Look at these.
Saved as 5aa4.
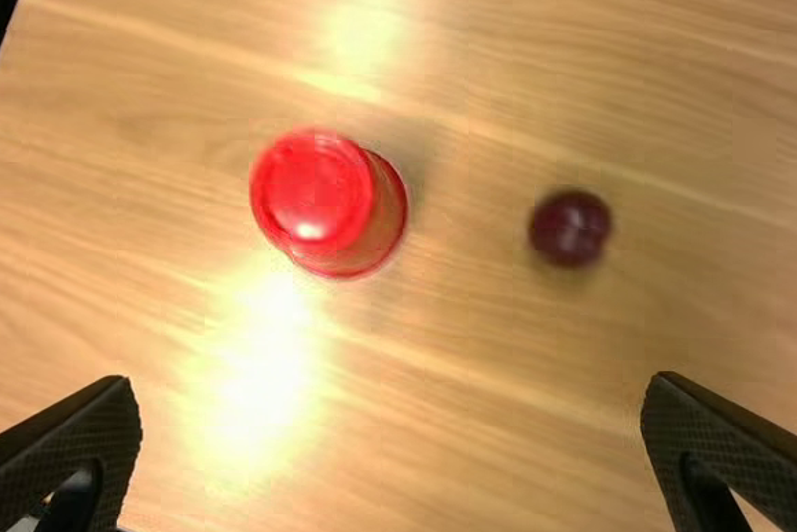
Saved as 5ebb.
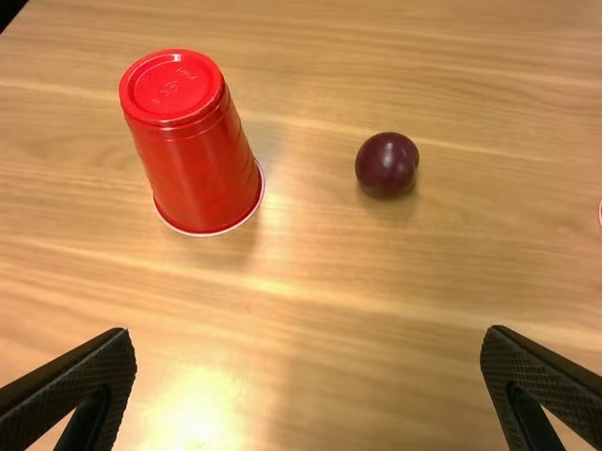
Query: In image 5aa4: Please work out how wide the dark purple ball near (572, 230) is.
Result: ~4.6cm
